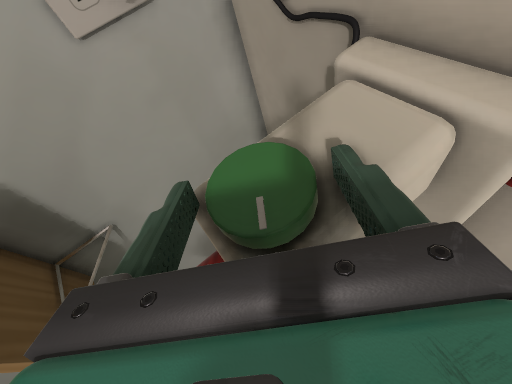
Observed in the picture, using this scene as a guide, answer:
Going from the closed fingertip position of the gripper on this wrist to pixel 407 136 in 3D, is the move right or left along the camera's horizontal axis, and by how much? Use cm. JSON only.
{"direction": "right", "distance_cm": 9.7}

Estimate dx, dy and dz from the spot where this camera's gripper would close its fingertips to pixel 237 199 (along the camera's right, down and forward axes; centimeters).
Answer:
(-1.4, 1.3, -1.1)

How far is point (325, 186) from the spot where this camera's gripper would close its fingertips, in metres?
0.042

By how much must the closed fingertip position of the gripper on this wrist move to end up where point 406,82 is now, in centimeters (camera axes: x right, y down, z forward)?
(10.9, -7.3, 3.0)

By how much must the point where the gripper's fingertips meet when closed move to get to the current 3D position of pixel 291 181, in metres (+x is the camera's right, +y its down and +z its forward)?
(0.017, 0.003, -0.013)

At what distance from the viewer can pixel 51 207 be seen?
0.426m

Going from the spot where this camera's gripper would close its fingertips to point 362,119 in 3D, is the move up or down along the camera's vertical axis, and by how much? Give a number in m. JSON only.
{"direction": "up", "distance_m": 0.044}

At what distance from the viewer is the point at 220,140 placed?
55.9cm

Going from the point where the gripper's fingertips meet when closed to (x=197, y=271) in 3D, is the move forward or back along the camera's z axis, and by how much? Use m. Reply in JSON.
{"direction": "back", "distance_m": 0.084}

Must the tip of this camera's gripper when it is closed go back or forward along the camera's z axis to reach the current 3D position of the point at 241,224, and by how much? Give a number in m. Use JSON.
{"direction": "back", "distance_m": 0.020}

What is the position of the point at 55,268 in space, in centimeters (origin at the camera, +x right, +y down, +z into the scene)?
(-40.2, 15.3, 49.1)

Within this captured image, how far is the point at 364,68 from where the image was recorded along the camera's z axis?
204mm

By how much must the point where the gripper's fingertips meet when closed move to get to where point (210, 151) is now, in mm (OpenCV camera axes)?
(-107, -84, 409)

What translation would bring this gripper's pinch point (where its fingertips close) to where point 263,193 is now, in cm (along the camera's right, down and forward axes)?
(0.1, 1.0, -1.3)

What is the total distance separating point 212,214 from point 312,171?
2.45 inches

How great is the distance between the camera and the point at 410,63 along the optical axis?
19.0 cm

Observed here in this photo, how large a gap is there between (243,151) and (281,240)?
0.208ft

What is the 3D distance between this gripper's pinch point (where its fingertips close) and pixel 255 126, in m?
0.470

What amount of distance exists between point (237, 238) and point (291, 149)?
64 mm

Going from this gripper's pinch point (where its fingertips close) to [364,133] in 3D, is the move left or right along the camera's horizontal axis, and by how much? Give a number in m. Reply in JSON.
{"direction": "right", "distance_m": 0.073}
